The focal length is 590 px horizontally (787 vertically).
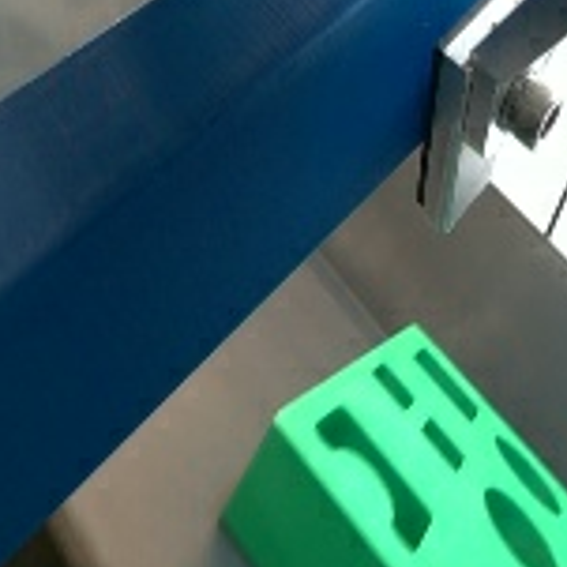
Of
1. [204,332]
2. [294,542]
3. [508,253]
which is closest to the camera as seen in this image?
[204,332]

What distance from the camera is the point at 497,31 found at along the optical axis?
0.102m

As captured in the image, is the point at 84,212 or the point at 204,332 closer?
the point at 84,212

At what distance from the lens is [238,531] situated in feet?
0.915

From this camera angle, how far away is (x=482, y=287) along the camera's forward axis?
52.6cm

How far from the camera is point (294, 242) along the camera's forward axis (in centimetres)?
11.5

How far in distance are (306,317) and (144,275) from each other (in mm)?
390

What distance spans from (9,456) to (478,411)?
14.99 inches

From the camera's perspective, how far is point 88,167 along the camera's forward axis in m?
0.088

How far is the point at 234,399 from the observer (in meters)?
0.353

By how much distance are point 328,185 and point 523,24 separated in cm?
4.3

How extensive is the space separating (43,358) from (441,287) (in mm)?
489

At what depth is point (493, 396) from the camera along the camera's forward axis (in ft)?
1.683

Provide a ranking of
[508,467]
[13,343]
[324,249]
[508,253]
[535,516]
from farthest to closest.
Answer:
[324,249] > [508,253] > [508,467] > [535,516] > [13,343]

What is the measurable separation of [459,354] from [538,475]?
0.131 metres

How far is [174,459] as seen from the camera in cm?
29.2

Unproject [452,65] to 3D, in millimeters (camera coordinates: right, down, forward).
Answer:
(32, -31, 107)

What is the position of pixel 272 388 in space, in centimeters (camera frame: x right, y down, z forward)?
(-0.6, 5.0, 38.4)

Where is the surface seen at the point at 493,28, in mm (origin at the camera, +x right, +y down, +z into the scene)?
(39, -36, 103)

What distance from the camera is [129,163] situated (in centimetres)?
8.8

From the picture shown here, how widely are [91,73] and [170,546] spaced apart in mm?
196

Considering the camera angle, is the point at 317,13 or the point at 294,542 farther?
the point at 294,542
